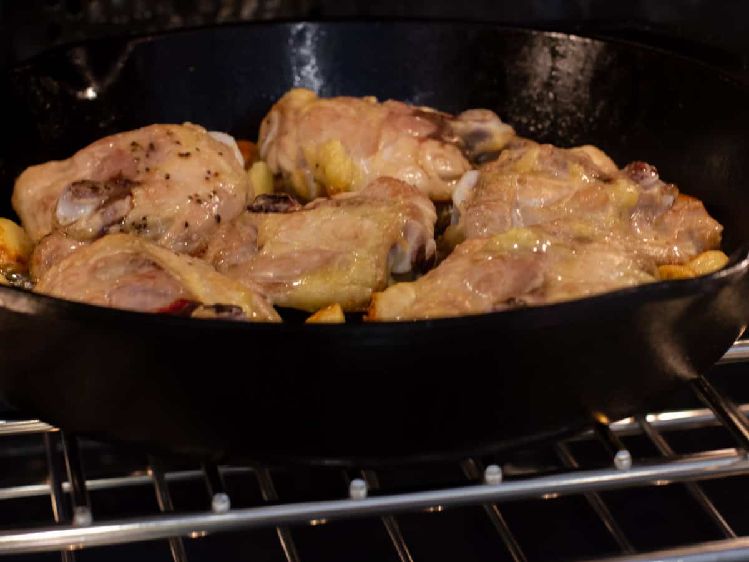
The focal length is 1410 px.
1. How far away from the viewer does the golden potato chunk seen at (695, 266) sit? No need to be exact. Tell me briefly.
The depth of the golden potato chunk seen at (695, 266) is 55 cm.
